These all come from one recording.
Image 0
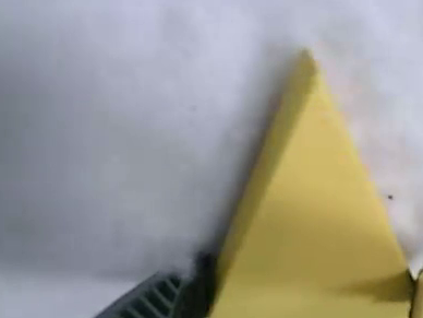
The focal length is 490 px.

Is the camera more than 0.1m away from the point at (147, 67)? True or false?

false

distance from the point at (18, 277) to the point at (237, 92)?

About 0.070m, straight-line.

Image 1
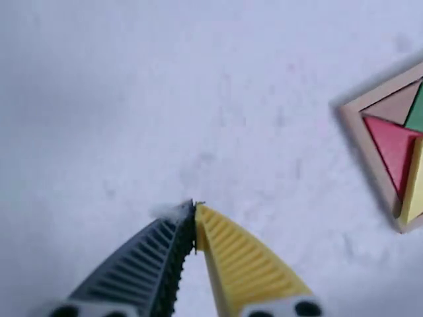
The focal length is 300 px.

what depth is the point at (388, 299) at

Depth: 0.268m.

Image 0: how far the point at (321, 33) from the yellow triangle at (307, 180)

My estimate is 0.029m.

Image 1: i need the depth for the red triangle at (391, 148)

Roughly 0.234m from the viewpoint.

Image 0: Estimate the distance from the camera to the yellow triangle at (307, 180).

0.096m from the camera.

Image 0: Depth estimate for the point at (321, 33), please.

About 0.082m from the camera.

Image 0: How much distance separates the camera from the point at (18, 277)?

Somewhere near 0.117m.

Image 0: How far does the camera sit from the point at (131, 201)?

Estimated at 0.103m.

